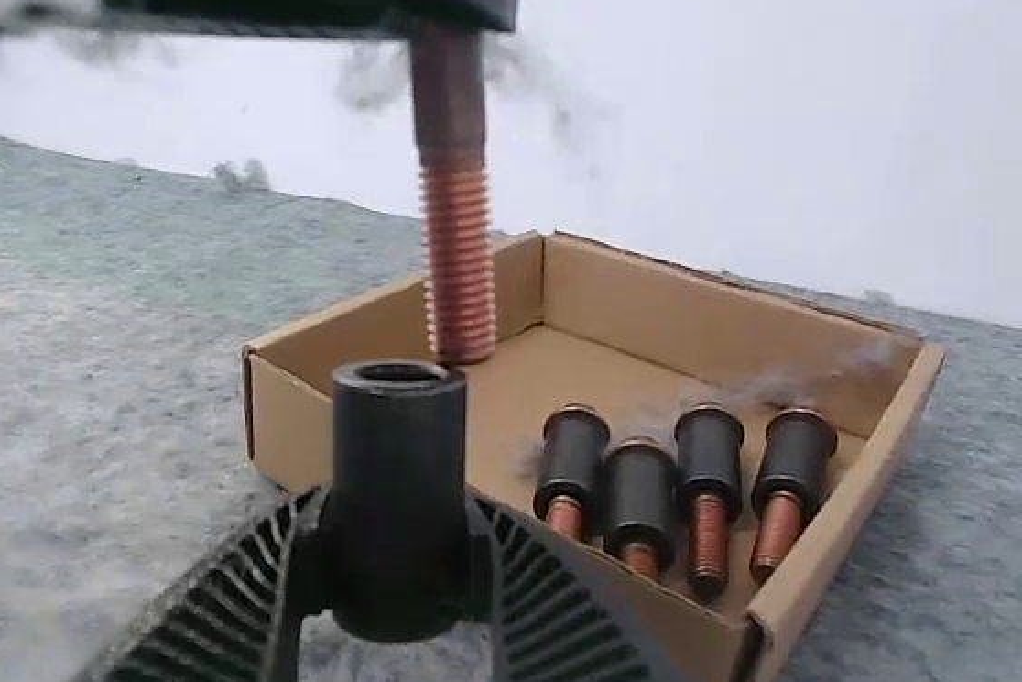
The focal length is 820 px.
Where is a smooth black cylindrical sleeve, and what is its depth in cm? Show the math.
Pixel: (396, 479)
Opposite edges: (390, 362), (397, 642)
Apparent span = sqrt((397 - 390)^2 + (642 - 362)^2) = 280 px
Real span ≈ 3.8 cm
Distance = focal length * real span / apparent span = 820 * 3.8 / 280 = 11.1 cm
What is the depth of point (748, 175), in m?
0.391
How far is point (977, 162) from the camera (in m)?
0.348
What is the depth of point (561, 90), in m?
0.415
